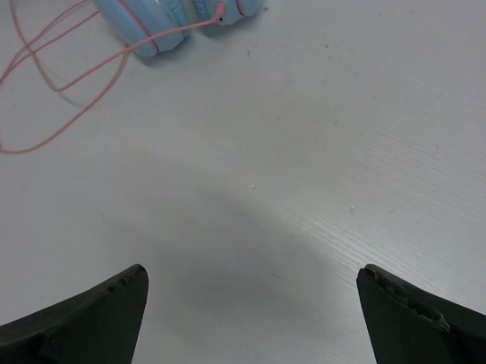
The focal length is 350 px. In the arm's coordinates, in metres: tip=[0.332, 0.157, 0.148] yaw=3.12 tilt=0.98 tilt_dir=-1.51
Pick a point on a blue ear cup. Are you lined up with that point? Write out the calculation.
Blue ear cup: pixel (161, 15)
Where the gripper would land, going straight down: (273, 269)
Gap right in the image ≈ -0.080 m
Gap up in the image ≈ 0.200 m
Image right, in the arm's axes = (cos(yaw), sin(yaw)) = (cos(3.12), sin(3.12)) = (-1.000, 0.022)
Image up, in the arm's axes = (-sin(yaw), cos(yaw)) = (-0.022, -1.000)
Move = gap right × image right + gap up × image up = -0.080 × (-1.000, 0.022) + 0.200 × (-0.022, -1.000) = (0.076, -0.202) m
New position = tip + move = (0.332, 0.157) + (0.076, -0.202) = (0.408, -0.045) m
Distance to move = √(0.076² + (-0.202)²) = 0.216 m
Lined up (within 0.02 m)? 0.216 ≥ 0.02, so no
